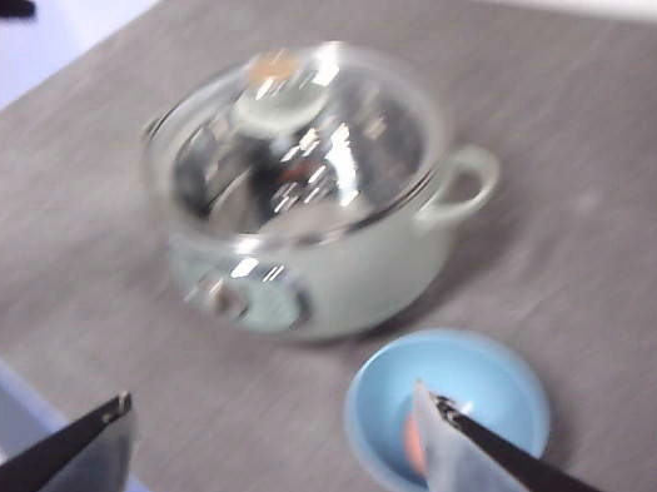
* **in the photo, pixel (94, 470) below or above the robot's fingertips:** below
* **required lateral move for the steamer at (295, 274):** right
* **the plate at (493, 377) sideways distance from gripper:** right 14.8 cm
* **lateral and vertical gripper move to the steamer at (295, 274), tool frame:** right 1.2 cm; down 5.1 cm
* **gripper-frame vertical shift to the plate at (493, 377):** down 11.9 cm
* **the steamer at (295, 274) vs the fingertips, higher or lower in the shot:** higher
